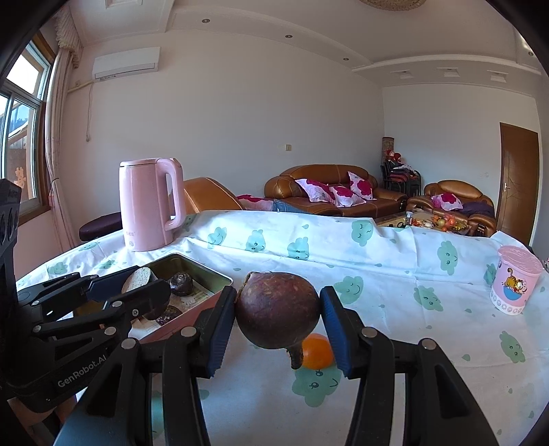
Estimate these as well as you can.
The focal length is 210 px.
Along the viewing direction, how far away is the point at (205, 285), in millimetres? approx. 297 mm
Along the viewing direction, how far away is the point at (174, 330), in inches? approx. 6.7 in
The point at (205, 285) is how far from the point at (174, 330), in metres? approx. 0.128 m
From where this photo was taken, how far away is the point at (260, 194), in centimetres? approx. 264.9 cm
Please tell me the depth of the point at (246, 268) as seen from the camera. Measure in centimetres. approx. 35.9 cm
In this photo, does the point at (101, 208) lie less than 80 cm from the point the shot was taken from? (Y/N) N
